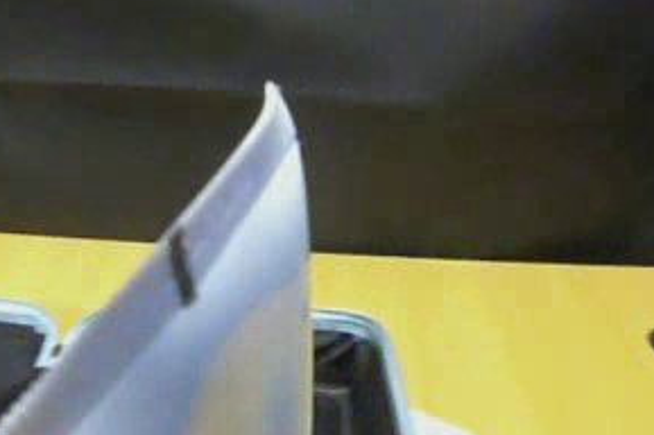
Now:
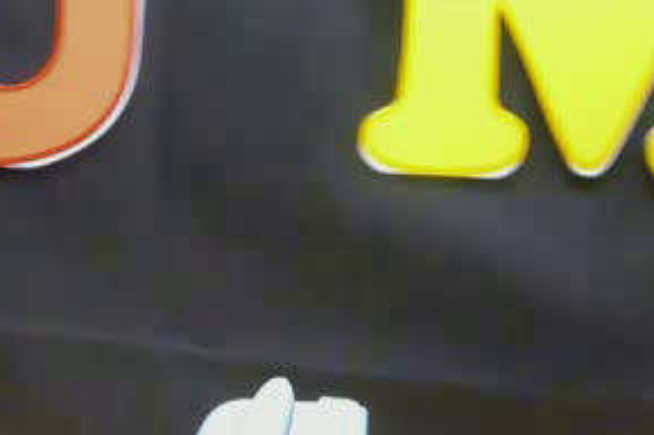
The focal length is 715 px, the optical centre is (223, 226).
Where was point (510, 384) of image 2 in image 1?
[224, 89]
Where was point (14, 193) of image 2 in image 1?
out of view
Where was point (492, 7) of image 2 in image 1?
out of view
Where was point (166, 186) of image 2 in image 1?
out of view
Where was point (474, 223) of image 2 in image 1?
out of view
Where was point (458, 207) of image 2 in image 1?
out of view
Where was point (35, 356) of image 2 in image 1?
out of view
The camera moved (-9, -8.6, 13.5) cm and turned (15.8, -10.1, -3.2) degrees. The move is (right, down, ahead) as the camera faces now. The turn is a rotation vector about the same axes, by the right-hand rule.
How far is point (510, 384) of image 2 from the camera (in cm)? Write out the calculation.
In image 1: (224, 89)
Lens distortion: too large to triangulate
Depth by eye ≈ 45.7 cm
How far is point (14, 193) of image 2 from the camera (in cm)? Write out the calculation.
In image 1: out of view, so can't triangulate
Depth by eye ≈ 53.3 cm
